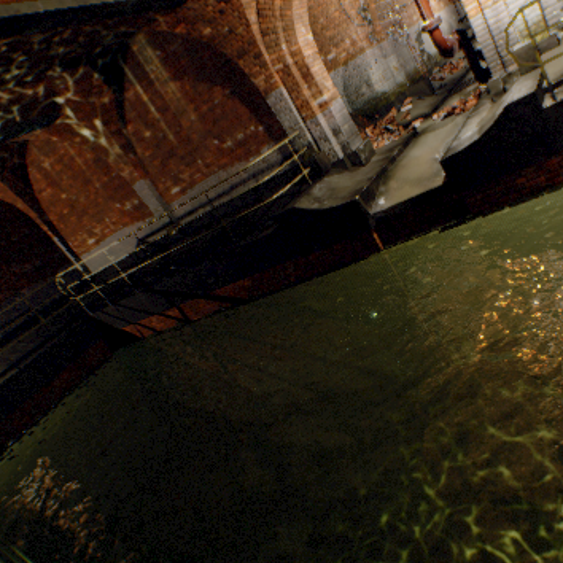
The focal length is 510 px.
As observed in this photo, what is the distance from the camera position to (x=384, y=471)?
32.8 ft

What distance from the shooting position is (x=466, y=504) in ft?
27.1

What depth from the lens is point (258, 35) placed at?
35.0ft

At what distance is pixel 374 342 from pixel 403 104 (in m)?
8.04

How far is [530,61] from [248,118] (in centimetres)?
613

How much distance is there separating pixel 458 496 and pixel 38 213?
1458cm

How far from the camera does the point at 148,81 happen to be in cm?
1275

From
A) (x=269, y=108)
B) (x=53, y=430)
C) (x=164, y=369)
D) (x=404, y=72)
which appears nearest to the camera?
(x=269, y=108)

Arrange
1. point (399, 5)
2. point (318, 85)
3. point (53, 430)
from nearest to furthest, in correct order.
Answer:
point (318, 85), point (53, 430), point (399, 5)

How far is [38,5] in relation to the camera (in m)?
7.21

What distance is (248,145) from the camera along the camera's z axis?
1235 cm

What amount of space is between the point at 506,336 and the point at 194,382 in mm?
8619

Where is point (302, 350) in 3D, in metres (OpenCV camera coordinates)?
(0.57, 1.64, 11.88)

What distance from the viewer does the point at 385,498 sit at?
9.53 meters

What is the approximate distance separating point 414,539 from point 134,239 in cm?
1146

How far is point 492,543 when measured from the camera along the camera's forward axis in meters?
7.50

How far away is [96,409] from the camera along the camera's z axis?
14.2 m

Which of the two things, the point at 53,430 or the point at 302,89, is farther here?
the point at 53,430

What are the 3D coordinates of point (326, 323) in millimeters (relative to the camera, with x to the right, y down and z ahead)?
(1057, 944, 11097)

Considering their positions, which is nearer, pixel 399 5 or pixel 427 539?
pixel 427 539

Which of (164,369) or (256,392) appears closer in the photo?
(256,392)

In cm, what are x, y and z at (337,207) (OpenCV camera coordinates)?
(109, -134, 935)

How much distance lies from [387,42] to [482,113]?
7.88 meters
